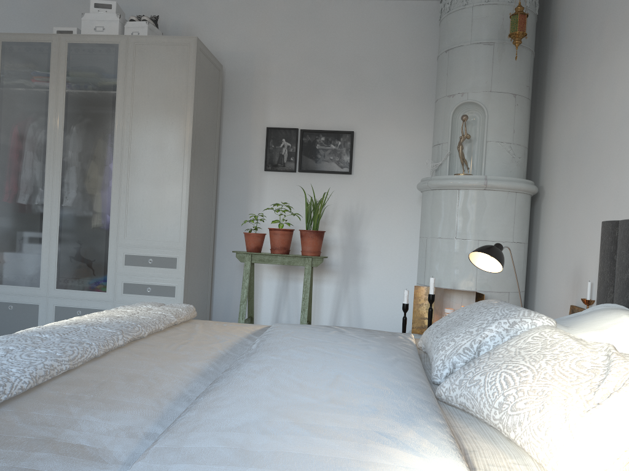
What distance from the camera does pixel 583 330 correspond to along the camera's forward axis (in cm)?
148

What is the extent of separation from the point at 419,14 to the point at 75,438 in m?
4.00

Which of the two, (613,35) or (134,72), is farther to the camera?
(134,72)

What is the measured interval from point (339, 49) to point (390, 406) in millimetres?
3621

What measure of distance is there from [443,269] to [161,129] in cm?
205

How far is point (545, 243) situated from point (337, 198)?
154 centimetres

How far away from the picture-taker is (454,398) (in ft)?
4.19

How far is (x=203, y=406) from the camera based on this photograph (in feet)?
3.51

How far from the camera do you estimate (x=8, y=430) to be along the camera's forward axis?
980mm

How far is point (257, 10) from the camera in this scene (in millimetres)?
4272

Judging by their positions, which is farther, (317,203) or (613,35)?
(317,203)

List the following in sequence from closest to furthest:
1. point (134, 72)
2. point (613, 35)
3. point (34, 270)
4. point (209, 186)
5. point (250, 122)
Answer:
1. point (613, 35)
2. point (134, 72)
3. point (209, 186)
4. point (250, 122)
5. point (34, 270)

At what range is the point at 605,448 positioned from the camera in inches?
35.4

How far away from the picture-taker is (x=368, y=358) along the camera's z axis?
141 centimetres

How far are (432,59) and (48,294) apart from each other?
3.25 m

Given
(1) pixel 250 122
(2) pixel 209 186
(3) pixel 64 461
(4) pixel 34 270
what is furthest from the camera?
(4) pixel 34 270

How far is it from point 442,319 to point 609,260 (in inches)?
31.2

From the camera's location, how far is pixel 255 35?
4279mm

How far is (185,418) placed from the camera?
1017mm

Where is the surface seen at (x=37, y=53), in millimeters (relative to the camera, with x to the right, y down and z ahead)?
(-3506, -2437, 6886)

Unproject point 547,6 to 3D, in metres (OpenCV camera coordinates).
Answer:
(1.59, -1.63, 3.72)

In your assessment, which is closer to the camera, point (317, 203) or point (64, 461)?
point (64, 461)

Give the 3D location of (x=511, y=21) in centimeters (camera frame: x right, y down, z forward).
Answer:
(117, -133, 323)
